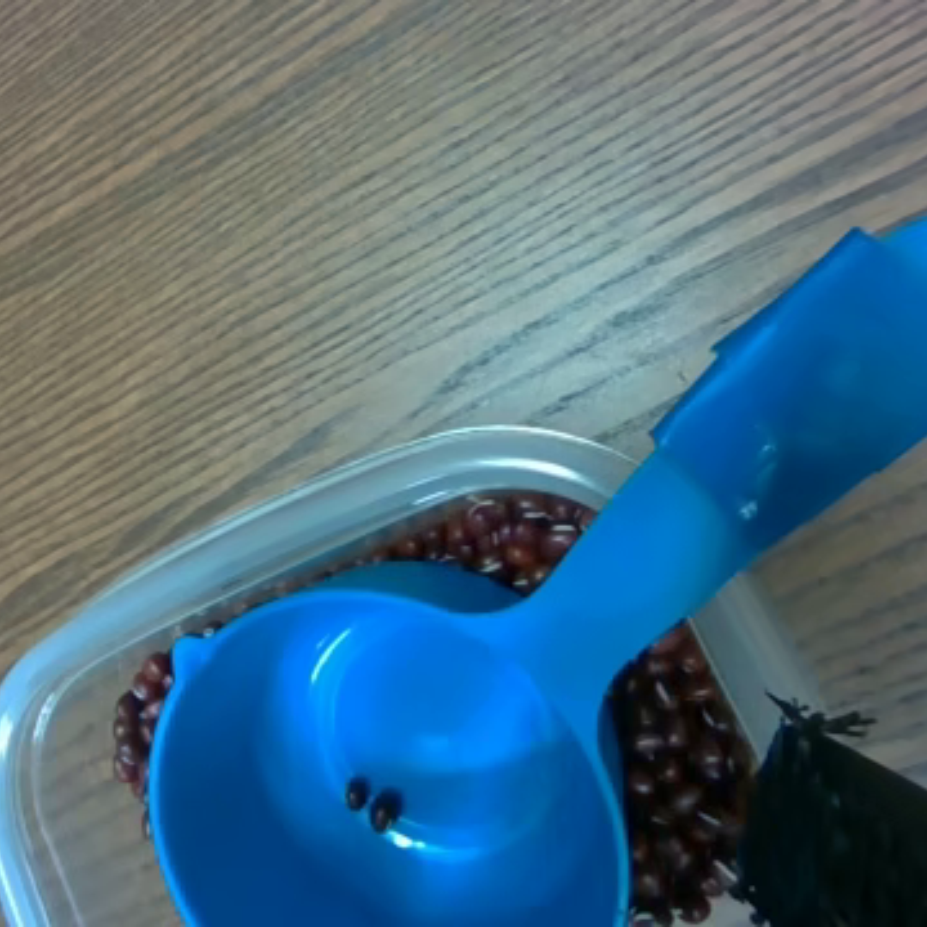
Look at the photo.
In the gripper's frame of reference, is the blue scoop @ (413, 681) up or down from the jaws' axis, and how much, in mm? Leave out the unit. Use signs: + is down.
49
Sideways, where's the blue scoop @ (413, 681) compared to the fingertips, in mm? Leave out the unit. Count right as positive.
11
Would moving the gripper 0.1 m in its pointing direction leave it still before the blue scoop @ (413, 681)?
Nope
